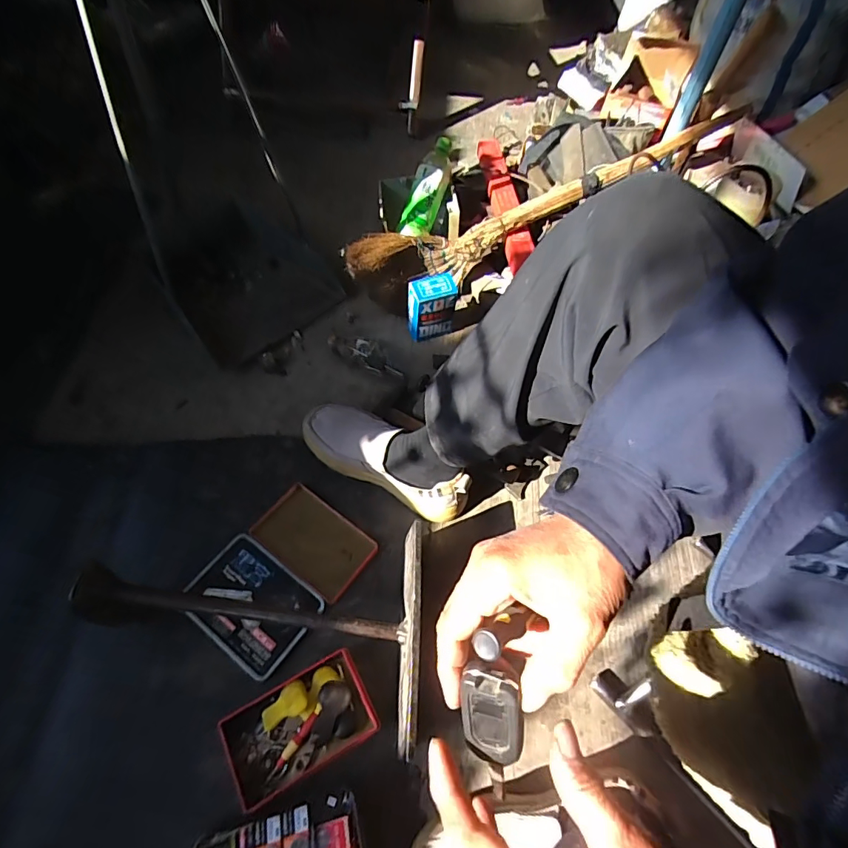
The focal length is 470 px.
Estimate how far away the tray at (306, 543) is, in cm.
68.6
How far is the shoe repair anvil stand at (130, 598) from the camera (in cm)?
55.6
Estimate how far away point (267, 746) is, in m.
0.540
